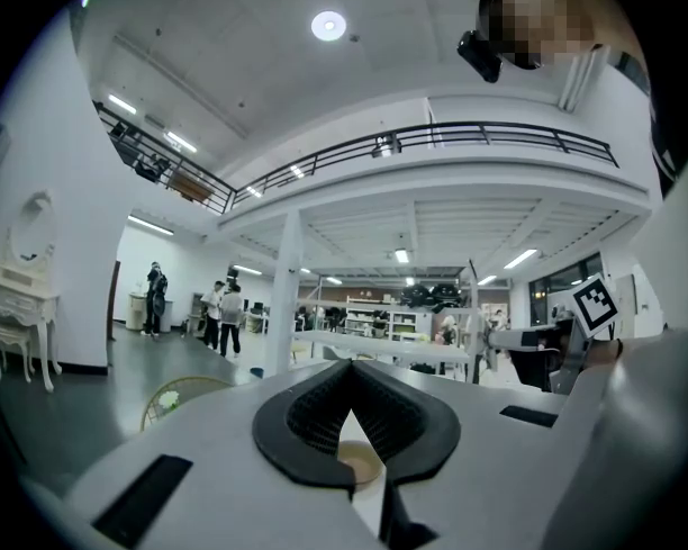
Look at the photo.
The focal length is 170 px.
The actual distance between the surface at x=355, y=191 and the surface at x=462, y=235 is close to 2.24 m.
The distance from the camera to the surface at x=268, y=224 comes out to 2.72 m.
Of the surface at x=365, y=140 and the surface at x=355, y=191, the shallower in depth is the surface at x=355, y=191.
